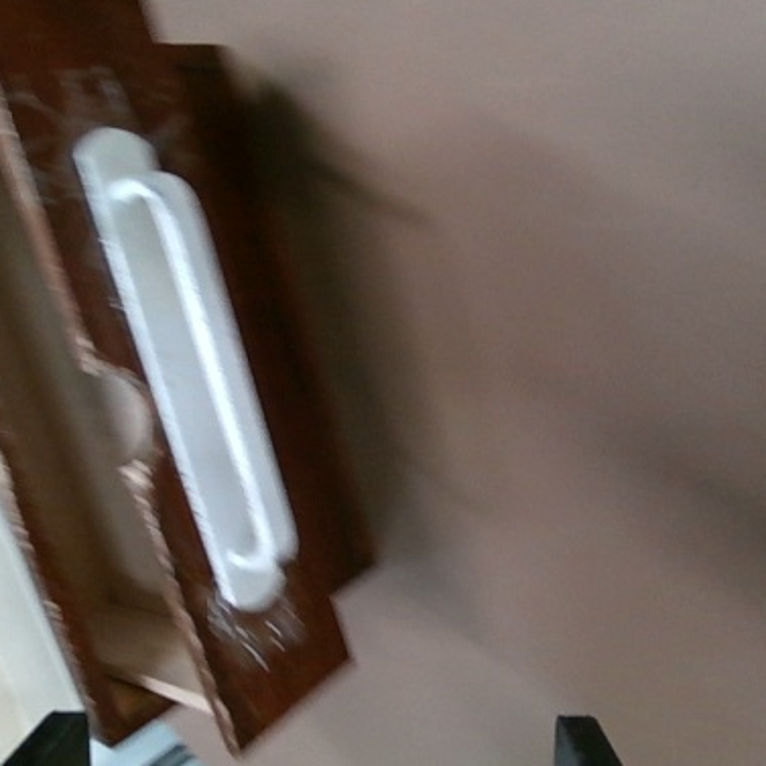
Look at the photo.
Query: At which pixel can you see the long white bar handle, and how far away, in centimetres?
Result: (189, 395), 33.9 centimeters
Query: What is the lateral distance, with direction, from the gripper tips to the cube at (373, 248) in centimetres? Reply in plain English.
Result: No cube in view, so I can't say.
